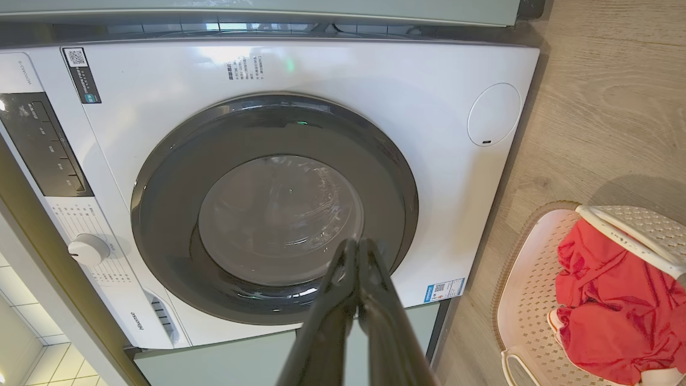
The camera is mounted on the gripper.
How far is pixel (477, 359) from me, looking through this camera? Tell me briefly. About 796 millimeters.
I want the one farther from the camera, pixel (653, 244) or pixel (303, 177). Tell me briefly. It's pixel (303, 177).
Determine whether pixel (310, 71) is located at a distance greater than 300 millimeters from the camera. yep
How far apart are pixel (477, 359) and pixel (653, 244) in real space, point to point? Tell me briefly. That's roughly 676 millimeters.
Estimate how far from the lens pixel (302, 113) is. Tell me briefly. 423 millimeters or so.
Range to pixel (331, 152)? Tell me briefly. Maybe 480 millimeters.
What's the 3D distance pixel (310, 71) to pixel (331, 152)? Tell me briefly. 124 millimeters
